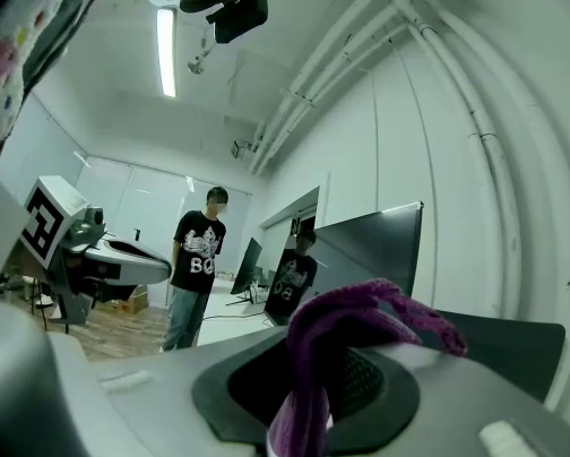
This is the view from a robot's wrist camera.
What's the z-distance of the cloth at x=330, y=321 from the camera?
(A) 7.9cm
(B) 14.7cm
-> A
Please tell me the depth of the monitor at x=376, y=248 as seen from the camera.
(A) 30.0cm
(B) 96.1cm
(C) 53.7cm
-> A
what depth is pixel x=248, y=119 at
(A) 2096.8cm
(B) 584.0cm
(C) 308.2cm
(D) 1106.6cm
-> C
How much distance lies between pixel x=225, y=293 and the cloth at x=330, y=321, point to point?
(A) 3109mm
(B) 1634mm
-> B
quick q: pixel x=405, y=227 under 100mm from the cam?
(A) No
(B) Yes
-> A
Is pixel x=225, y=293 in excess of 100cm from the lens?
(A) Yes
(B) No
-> A
